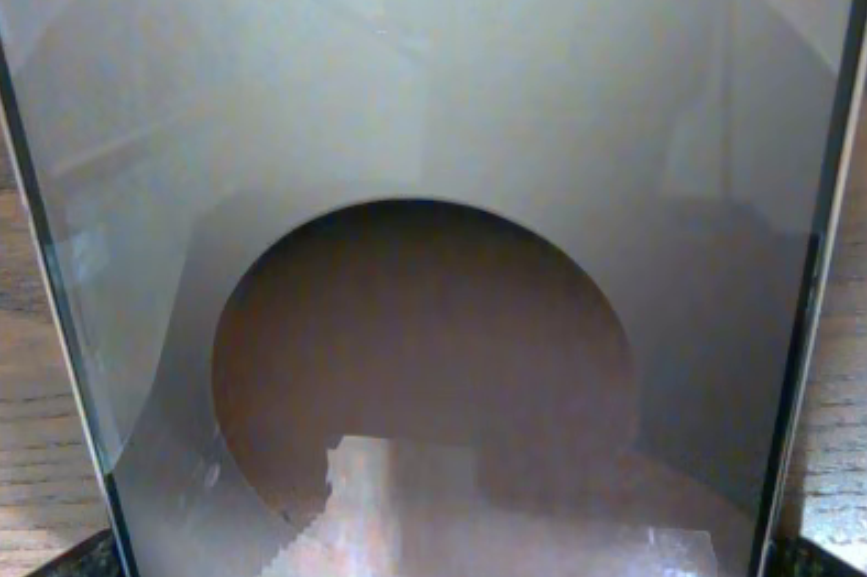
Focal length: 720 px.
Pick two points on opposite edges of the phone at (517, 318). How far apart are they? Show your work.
Physical span ~ 8.4 cm
Edges: (56, 318), (815, 318)
Apparent span = 815 - 56 = 759 px
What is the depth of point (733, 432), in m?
0.081
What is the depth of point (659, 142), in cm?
6.8
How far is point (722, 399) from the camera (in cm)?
7.9
